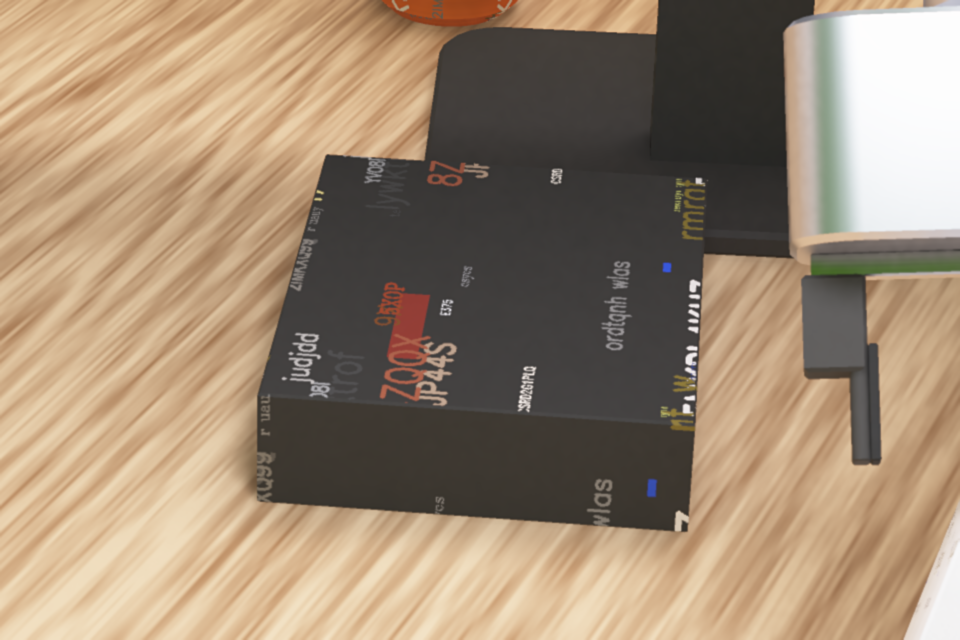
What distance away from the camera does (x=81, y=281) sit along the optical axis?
1.11m

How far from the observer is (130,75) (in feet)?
4.12

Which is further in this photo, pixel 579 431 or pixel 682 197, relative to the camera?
pixel 682 197

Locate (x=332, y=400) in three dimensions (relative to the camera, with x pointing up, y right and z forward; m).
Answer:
(-0.024, -0.044, 0.969)

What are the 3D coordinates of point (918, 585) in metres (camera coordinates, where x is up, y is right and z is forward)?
(-0.079, 0.131, 0.960)

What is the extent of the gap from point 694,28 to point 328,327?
0.22 meters

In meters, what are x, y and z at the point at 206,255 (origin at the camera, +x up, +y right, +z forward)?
(0.023, -0.096, 1.128)

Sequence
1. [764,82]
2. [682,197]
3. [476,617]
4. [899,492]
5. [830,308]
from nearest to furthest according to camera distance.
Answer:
[830,308], [476,617], [899,492], [682,197], [764,82]

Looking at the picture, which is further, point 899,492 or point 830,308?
point 899,492

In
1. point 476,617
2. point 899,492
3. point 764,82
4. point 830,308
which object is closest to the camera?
point 830,308

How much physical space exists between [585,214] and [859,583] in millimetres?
182

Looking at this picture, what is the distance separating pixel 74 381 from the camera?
1049 millimetres

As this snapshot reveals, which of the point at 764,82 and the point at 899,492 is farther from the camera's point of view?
the point at 764,82

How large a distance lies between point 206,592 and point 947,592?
31.0cm

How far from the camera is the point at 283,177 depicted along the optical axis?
118.2cm

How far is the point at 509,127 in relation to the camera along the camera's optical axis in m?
1.20

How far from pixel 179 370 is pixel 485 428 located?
135 millimetres

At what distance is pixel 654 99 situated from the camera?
1.17 metres

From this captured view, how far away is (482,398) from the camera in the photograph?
0.97m

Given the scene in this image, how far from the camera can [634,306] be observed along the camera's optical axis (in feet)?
3.36

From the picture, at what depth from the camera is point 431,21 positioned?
1302 millimetres

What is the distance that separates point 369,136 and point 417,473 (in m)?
0.26

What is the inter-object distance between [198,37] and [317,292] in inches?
11.36
